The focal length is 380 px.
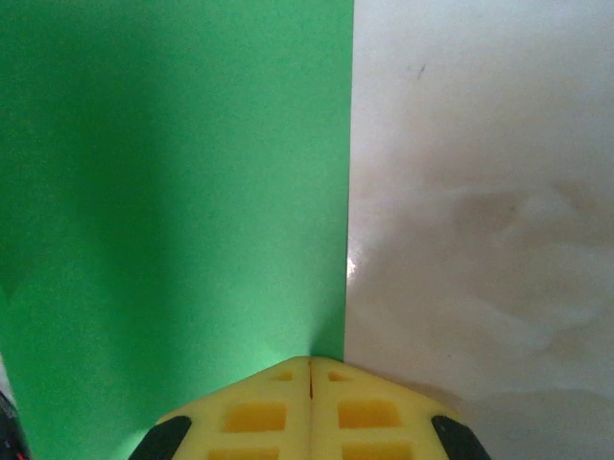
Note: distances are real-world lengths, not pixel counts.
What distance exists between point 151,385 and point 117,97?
3.87 inches

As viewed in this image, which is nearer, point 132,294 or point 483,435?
point 483,435

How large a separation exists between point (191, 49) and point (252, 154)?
0.026m

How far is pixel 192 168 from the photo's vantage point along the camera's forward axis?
91 mm

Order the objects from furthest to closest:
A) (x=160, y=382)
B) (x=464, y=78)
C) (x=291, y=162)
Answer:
(x=160, y=382) → (x=291, y=162) → (x=464, y=78)

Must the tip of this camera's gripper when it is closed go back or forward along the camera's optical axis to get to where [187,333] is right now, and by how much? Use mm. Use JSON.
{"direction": "forward", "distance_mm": 20}

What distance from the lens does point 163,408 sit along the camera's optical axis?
0.136m

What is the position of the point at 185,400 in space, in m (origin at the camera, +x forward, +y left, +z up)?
(0.125, 0.041, -0.056)

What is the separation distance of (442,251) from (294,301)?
0.037 metres

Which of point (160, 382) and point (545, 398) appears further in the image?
point (160, 382)

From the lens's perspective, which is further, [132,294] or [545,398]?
[132,294]

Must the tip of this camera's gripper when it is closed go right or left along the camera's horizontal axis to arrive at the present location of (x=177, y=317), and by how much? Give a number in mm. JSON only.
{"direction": "left", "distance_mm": 39}

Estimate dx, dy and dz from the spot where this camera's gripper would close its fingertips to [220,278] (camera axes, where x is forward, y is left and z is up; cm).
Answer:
(0.4, 2.3, 2.4)

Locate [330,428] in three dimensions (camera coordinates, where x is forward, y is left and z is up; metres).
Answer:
(0.060, -0.004, -0.031)

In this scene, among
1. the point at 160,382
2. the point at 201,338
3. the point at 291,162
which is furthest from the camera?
the point at 160,382

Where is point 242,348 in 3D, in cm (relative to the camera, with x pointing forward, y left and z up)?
(10.2, 1.8, -3.1)

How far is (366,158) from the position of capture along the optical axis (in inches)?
2.60

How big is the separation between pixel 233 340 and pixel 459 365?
0.193 feet

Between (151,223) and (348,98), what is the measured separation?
6.9 centimetres

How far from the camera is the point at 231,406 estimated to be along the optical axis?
0.227 ft

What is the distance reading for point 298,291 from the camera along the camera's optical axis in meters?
0.085

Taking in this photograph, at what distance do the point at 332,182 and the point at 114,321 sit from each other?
10.6 centimetres

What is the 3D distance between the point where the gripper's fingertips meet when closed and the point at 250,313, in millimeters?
21

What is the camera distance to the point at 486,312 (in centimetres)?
6.3

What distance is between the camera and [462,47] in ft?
0.170

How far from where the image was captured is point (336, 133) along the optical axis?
0.068 meters

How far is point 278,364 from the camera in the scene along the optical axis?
0.084 meters
